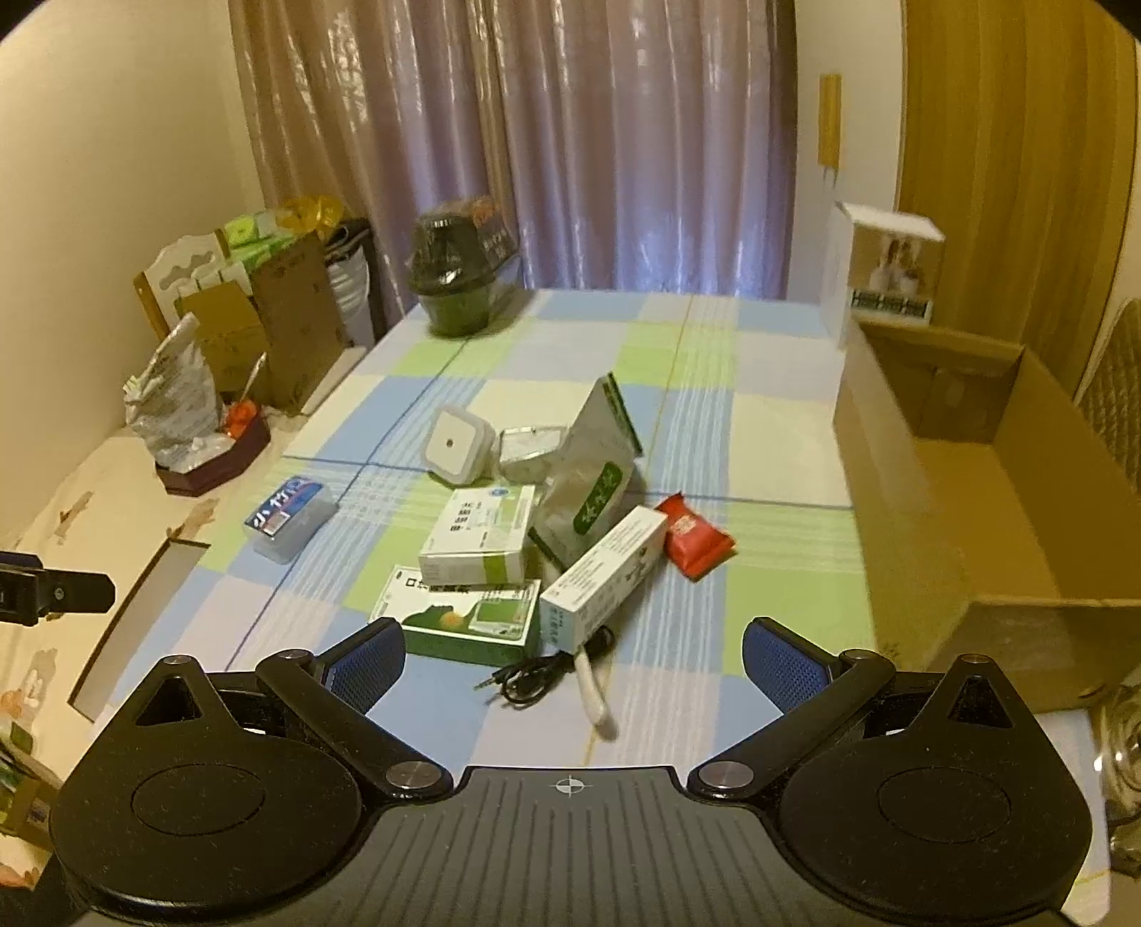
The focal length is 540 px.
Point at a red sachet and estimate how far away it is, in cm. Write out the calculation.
Location: (695, 545)
Edge pixels: (657, 505), (716, 564)
Apparent size = √((716 − 657)² + (564 − 505)²) = 83 px
True size ≈ 6.7 cm
Depth = focal length × true size ÷ apparent size = 540 × 6.7 ÷ 83 = 43.6 cm
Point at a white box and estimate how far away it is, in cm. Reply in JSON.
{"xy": [580, 600], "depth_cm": 31.7}
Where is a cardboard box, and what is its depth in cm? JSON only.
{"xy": [1000, 523], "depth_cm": 39.2}
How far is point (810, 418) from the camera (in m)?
0.53
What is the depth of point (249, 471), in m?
1.01
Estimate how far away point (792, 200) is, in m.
1.30
